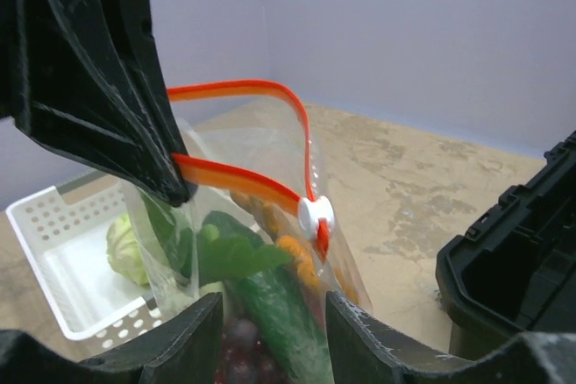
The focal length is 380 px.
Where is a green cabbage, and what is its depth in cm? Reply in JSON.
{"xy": [125, 250], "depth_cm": 41.9}
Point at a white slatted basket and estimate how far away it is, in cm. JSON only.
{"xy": [61, 267], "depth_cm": 50.4}
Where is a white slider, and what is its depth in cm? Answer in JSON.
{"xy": [315, 215], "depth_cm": 13.4}
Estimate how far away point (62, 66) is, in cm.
16.6
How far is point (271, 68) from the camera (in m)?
0.980
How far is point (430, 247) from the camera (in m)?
0.461
